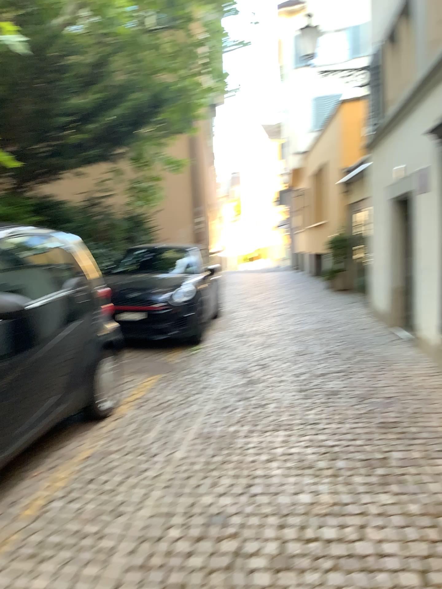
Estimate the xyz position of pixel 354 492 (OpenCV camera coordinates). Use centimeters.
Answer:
(70, 107, 256)

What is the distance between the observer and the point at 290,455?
308cm

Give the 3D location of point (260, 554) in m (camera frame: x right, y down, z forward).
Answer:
(0.17, 1.16, 2.12)

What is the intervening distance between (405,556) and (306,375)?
9.44 ft

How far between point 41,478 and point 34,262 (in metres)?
1.53

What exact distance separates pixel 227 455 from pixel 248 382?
5.54ft

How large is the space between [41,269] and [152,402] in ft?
5.00

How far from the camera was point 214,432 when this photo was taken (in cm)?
356

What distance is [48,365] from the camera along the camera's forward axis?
3.12m

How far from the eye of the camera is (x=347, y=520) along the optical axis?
7.61ft

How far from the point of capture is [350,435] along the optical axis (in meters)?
3.34

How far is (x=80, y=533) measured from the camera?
2.36 metres

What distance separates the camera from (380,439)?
10.6ft

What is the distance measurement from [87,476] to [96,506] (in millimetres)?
375

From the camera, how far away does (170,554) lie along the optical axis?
217 centimetres

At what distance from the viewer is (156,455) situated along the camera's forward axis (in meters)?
3.23

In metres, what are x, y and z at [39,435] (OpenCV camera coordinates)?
(-1.23, 1.00, 3.34)
